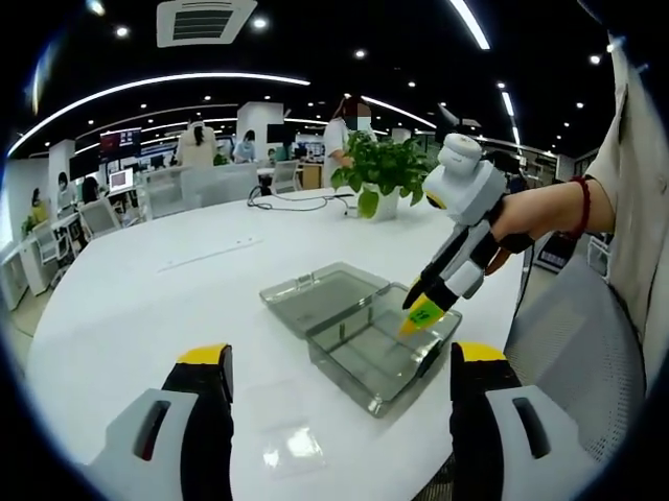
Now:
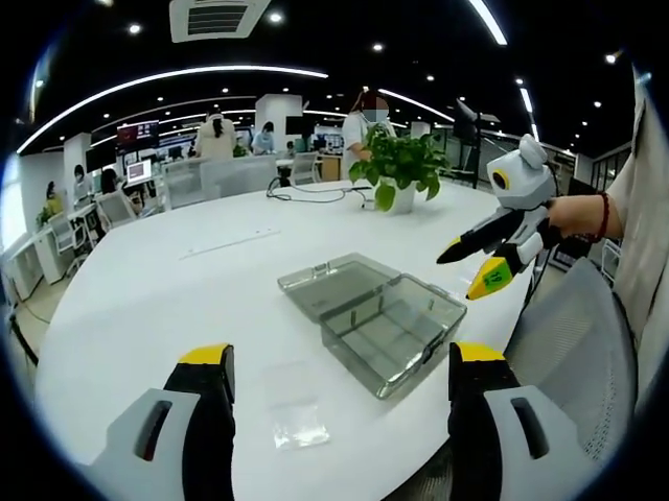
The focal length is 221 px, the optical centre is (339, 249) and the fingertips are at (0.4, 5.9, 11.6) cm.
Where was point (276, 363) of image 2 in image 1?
[264, 382]
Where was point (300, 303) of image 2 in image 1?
[284, 317]
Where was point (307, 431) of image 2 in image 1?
[302, 454]
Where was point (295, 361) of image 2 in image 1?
[282, 380]
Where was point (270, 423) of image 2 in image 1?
[262, 447]
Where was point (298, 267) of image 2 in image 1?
[281, 279]
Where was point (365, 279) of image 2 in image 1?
[351, 289]
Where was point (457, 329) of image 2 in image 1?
[452, 337]
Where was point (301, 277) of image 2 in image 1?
[284, 289]
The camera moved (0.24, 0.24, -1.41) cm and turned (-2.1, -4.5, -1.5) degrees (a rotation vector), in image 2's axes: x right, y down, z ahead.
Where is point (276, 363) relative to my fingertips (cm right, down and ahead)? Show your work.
In image 1: (264, 382)
Lens distortion: too large to triangulate
Depth ≈ 18.4 cm
Right of the camera ≈ -6.1 cm
Down from the camera ≈ 10.9 cm
Offset = (right, down, depth) − fingertips = (-6.1, 10.9, 18.4) − (0.4, 5.9, 11.6) = (-6.5, 5.0, 6.8) cm
Would the fingertips close on that exact spot? no
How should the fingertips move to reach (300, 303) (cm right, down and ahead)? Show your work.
In image 1: (284, 317)
Lens distortion: small
Without the rotation = (284, 317) rotated by (2.1, 4.5, 1.5) degrees = (301, 306)
Parallax in y = 306 − 303 = 3 px, too small to triangulate
Depth ≈ 26.4 cm
Right of the camera ≈ -4.9 cm
Down from the camera ≈ 6.6 cm
Offset = (right, down, depth) − fingertips = (-4.9, 6.6, 26.4) − (0.4, 5.9, 11.6) = (-5.3, 0.7, 14.8) cm
Would the fingertips close on that exact spot? no
